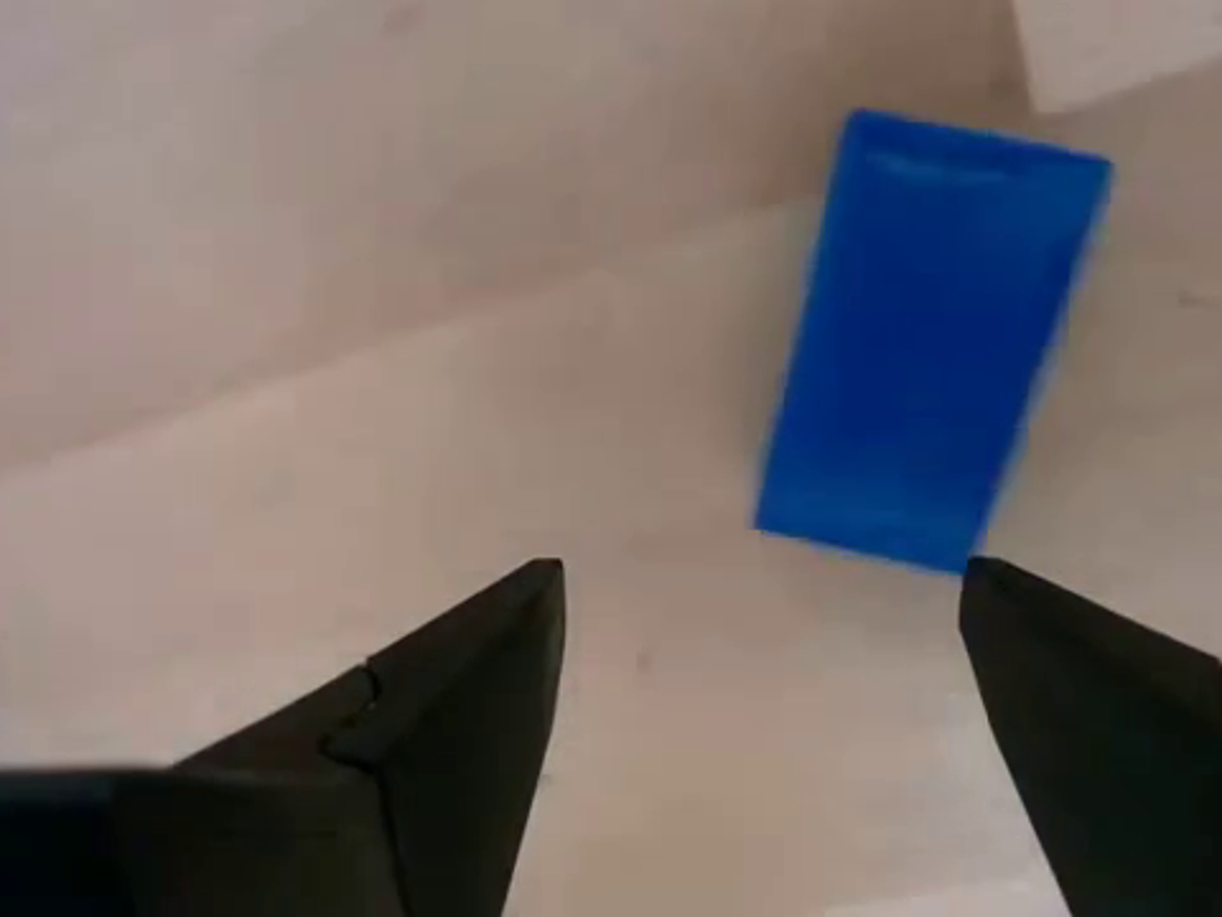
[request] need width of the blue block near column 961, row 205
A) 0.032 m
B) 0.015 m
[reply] A) 0.032 m
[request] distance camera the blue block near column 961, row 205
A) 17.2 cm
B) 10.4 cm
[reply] B) 10.4 cm
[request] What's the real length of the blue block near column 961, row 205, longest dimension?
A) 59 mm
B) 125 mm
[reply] A) 59 mm
